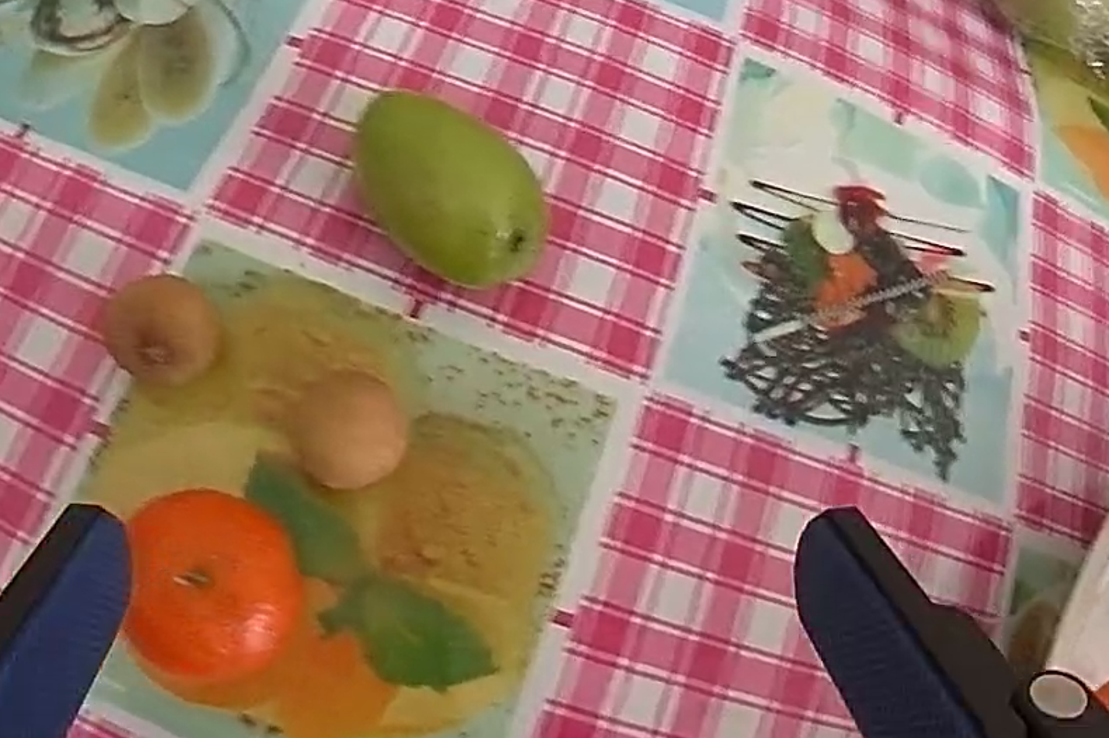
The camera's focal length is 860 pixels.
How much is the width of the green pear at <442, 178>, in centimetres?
3.6 centimetres
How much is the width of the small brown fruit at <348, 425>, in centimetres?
2.5 centimetres
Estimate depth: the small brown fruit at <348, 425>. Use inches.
7.2 inches
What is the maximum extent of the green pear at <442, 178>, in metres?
0.054 metres
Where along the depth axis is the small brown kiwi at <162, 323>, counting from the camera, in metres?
0.184 metres
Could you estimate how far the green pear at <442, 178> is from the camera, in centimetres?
19.7 centimetres
